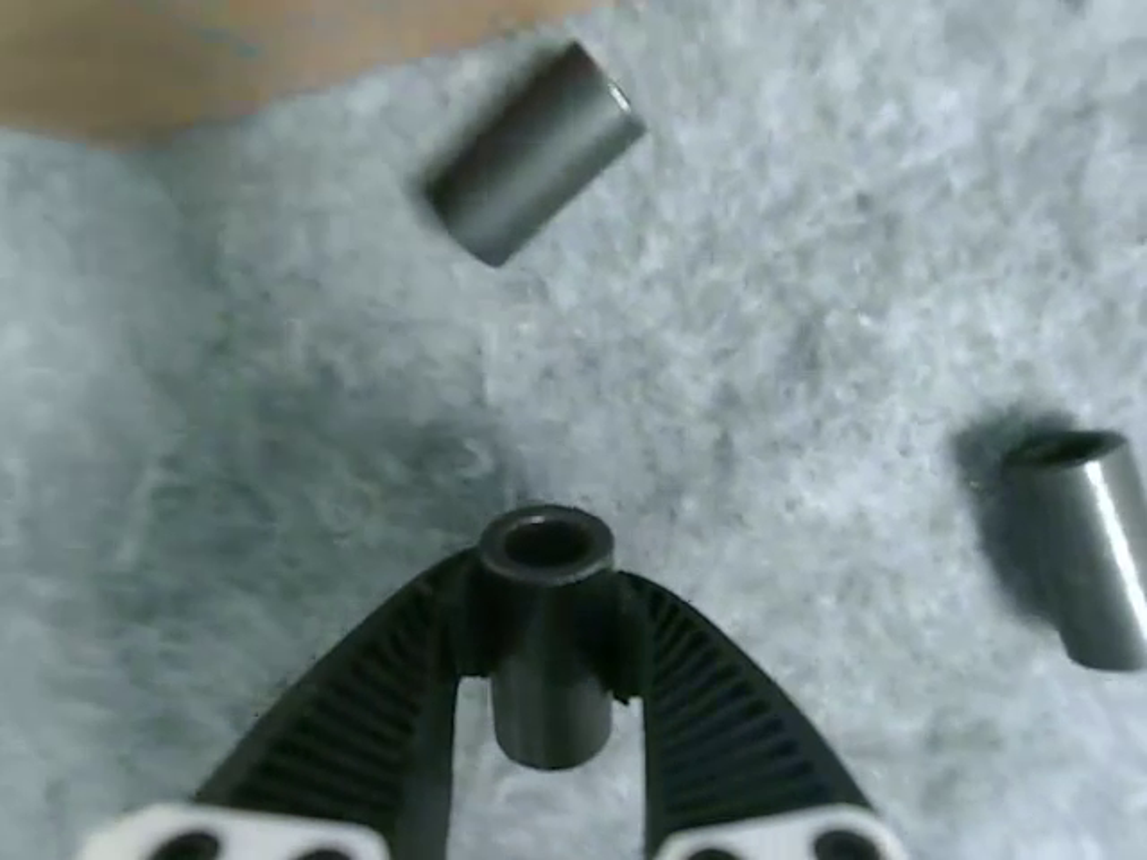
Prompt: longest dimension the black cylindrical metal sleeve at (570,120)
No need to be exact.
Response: About 3 centimetres

